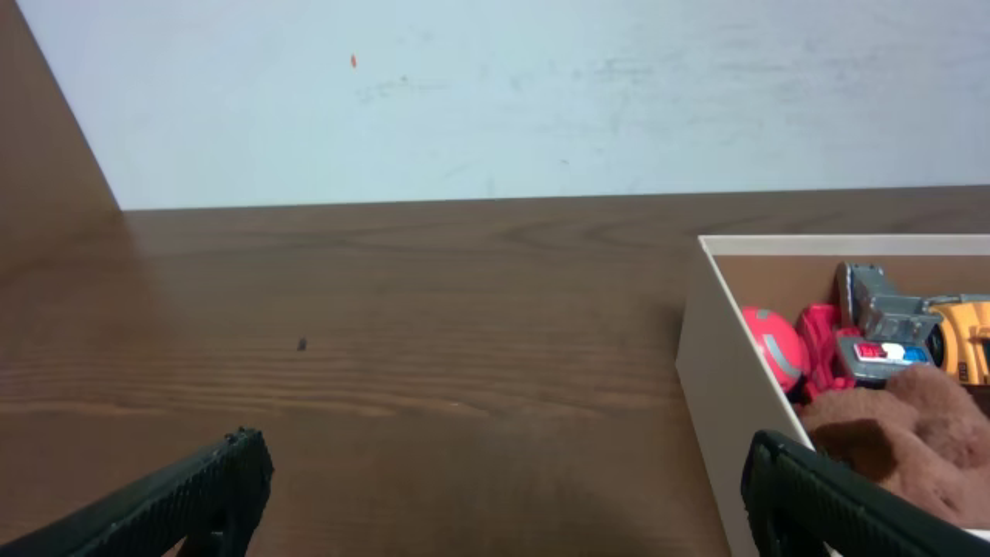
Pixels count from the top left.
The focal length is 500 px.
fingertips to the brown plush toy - 19.3 cm
